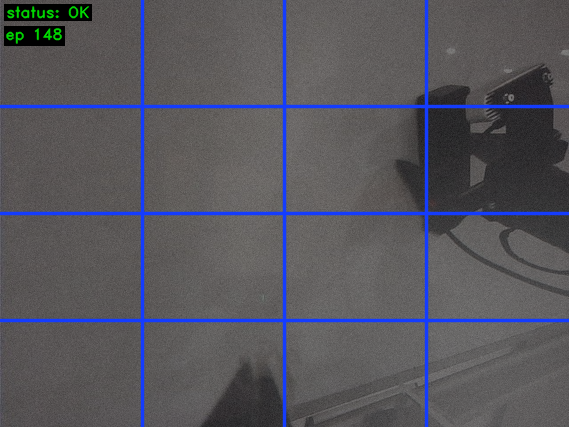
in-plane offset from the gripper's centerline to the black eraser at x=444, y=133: 15.5 cm to the right, 6.9 cm up
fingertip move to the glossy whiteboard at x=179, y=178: 7.0 cm to the left, 6.4 cm up, 12.0 cm forward
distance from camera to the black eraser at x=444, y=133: 38.5 cm
